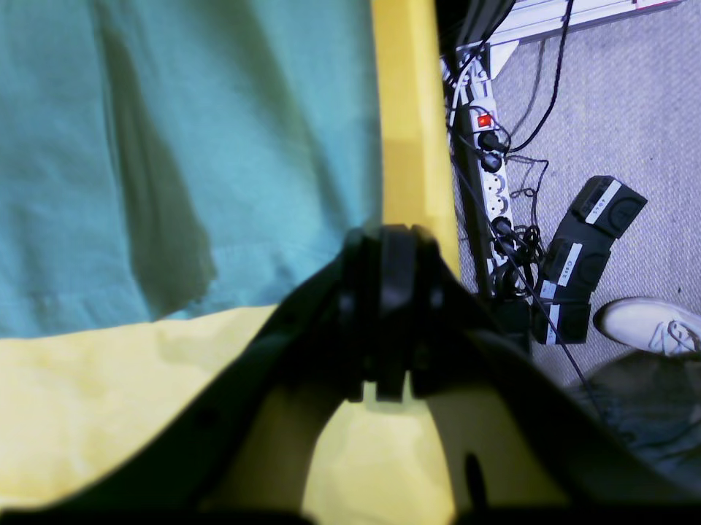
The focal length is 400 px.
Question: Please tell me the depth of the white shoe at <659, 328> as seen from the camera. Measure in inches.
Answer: 32.0

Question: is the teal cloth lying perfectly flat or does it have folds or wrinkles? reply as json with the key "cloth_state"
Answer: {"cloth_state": "has folds or wrinkles"}

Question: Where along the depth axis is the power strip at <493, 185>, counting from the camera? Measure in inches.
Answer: 32.2

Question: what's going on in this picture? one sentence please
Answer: a dark gripper hangs over a pale yellow surface with a teal cloth on it, while cables, a power strip, some black boxy things and someone's shoe are visible on the floor to the right.

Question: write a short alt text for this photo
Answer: a robot gripper above a teal cloth on a yellowish tabletop, with a tangle of cables on the floor beside it.

